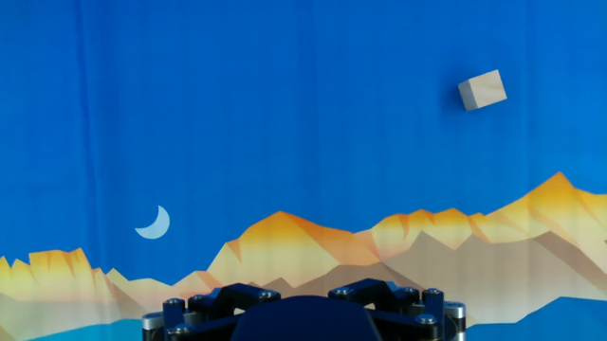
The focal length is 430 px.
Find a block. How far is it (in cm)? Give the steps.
Position in the image: (481, 89)
Edges: (477, 76), (487, 106)
Apparent span = √((487 − 477)² + (106 − 76)²) = 32 px
Actual span ≈ 3.1 cm
Depth = focal length × actual span / apparent span = 430 × 3.1 / 32 = 41.7 cm
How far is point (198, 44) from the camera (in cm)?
44.7
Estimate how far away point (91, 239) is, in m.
0.448
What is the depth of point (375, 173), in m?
0.450
